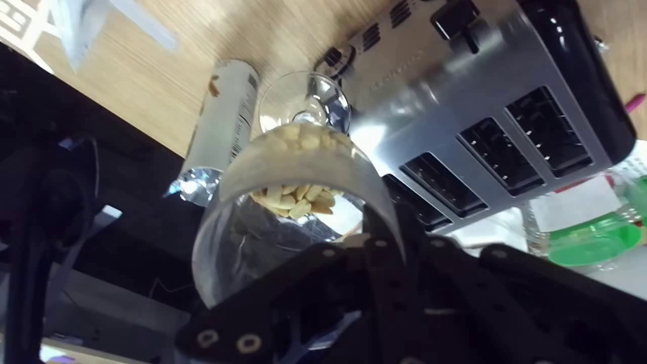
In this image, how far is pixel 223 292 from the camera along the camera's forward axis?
156mm

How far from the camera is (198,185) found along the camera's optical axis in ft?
1.325

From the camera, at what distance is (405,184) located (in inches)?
17.04

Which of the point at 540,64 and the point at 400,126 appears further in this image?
the point at 400,126

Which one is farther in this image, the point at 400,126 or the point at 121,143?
the point at 121,143

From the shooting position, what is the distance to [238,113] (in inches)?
17.81

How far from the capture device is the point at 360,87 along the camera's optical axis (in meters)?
0.389

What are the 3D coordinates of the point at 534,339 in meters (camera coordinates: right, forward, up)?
(0.043, 0.075, -0.032)

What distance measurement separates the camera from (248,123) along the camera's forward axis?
0.463 m

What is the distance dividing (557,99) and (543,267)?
27.7 centimetres

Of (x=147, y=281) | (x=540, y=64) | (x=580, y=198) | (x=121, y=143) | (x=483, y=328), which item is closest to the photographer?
(x=483, y=328)

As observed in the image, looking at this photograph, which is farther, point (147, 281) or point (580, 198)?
point (147, 281)

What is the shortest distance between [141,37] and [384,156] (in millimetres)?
357

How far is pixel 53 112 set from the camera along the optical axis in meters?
1.308

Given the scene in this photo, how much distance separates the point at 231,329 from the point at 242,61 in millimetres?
482

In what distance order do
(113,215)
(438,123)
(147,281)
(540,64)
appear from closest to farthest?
(540,64) → (438,123) → (113,215) → (147,281)

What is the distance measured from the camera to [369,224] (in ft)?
0.504

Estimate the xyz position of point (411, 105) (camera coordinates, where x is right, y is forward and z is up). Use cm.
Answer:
(8.3, 35.3, 7.4)

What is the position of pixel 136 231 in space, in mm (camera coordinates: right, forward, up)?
(-972, 1923, -246)

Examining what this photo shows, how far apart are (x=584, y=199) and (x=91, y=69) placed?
2.732 ft

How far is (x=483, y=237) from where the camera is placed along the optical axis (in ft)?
2.329

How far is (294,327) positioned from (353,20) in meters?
0.446

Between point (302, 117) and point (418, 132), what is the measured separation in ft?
0.400
